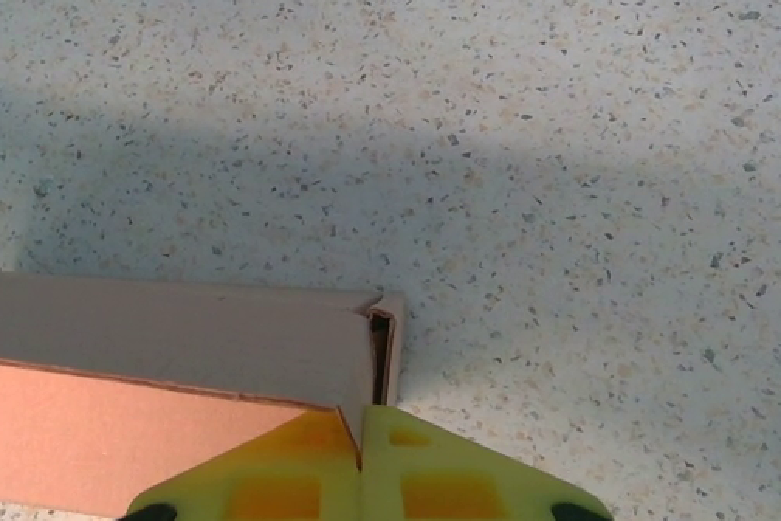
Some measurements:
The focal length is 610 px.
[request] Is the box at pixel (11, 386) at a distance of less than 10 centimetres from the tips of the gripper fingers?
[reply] Yes
